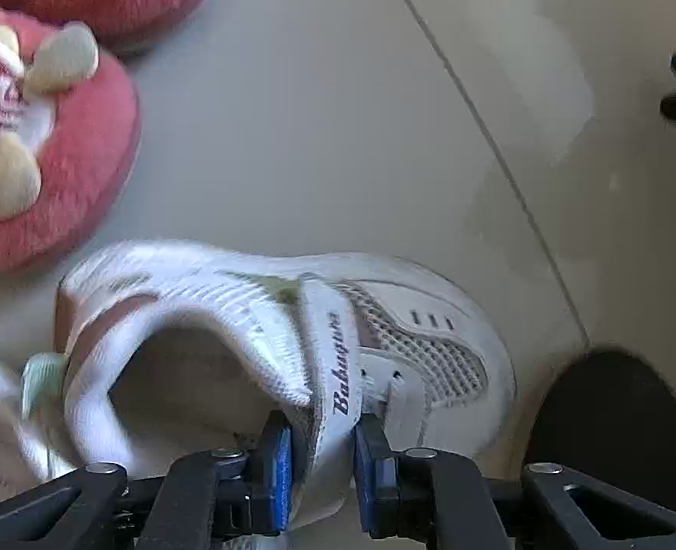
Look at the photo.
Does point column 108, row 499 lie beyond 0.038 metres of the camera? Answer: Yes
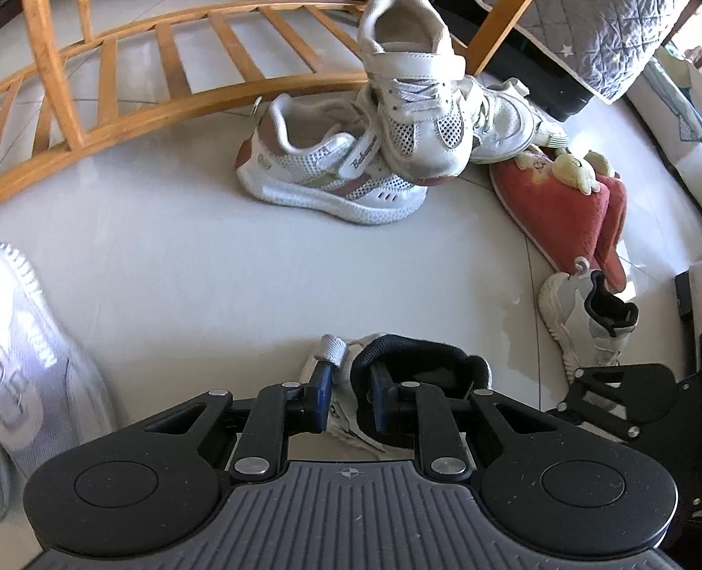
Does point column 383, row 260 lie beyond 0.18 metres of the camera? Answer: Yes
